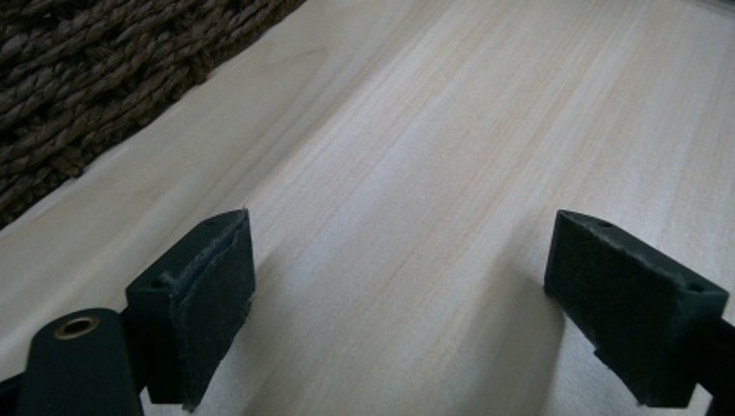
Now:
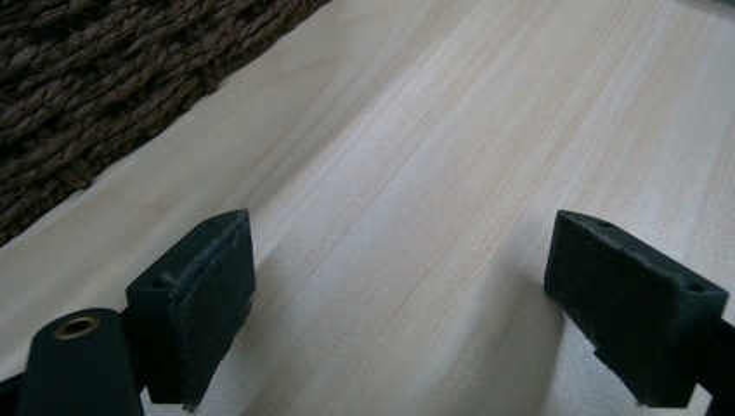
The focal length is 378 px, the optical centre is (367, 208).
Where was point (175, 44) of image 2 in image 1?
[164, 33]
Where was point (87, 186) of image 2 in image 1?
[79, 174]
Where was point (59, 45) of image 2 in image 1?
[49, 34]
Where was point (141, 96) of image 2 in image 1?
[131, 85]
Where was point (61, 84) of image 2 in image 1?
[51, 71]
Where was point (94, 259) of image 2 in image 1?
[87, 244]
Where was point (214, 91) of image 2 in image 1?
[203, 81]
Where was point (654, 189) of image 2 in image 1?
[633, 169]
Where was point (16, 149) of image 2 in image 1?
[8, 136]
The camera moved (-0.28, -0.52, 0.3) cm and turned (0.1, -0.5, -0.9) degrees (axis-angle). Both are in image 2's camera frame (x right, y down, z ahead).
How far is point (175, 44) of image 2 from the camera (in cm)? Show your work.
Same point in image 1: (164, 33)
Lens distortion: small
Without the rotation = (164, 33) rotated by (-0.1, 0.5, 0.9) degrees = (171, 31)
Disparity in y = 31 - 44 = -13 px
Pixels from centre = 31 - 208 = -177 px
Depth = (focal length * move down - pixels from centre * move ahead) / disparity = (378 * (-0.52) - (-177) * 0.3) / (-13) = (-196.56 - (-53.1)) / (-13) = -143.46 / (-13) = 11.0 cm
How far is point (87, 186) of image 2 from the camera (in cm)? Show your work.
Same point in image 1: (79, 174)
Lens distortion: small
Without the rotation = (79, 174) rotated by (-0.1, 0.5, 0.9) degrees = (85, 170)
Disparity in y = 170 - 186 = -16 px
Pixels from centre = 170 - 208 = -38 px
Depth = (focal length * move down - pixels from centre * move ahead) / disparity = (378 * (-0.52) - (-38) * 0.3) / (-16) = (-196.56 - (-11.4)) / (-16) = -185.16 / (-16) = 11.6 cm
